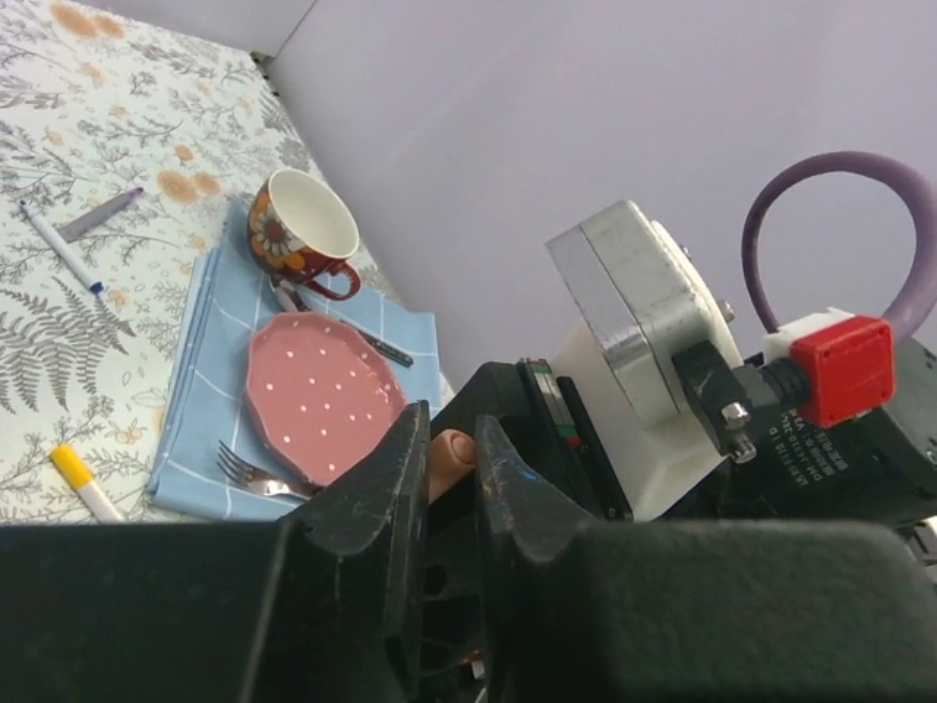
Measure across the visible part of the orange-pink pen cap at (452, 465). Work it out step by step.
Actual size ~ 1.7 cm
Endpoints: (452, 429), (452, 488)
Size in the image = 488 - 429 = 59 px
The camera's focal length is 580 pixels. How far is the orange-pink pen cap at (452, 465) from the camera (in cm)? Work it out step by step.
Distance = focal length * actual size / size in the image = 580 * 1.7 / 59 = 16.7 cm
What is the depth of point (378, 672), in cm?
6.9
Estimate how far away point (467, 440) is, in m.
0.166
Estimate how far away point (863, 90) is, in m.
0.541
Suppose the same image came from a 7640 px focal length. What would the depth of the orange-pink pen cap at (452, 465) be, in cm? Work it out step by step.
Distance = focal length * actual size / size in the image = 7640 * 1.7 / 59 = 220.1 cm
